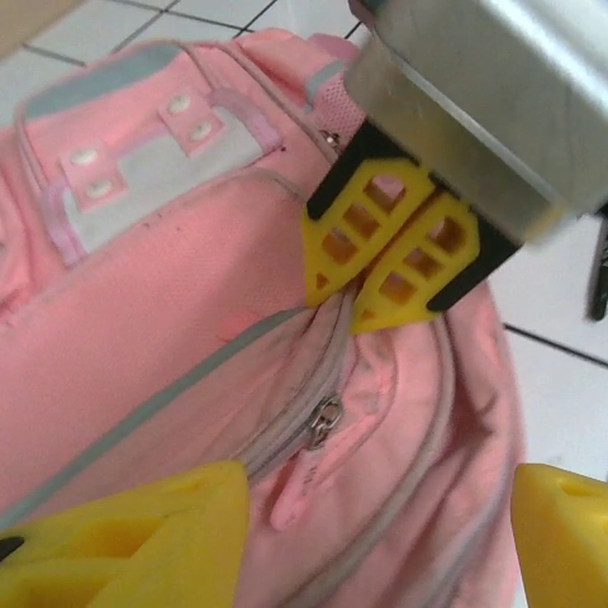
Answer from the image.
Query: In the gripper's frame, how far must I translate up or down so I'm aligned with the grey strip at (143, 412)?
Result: 4.6 cm down.
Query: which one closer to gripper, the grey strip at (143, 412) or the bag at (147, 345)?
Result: The grey strip.
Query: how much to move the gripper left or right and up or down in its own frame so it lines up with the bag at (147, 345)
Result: 9.4 cm left, 3.3 cm down.
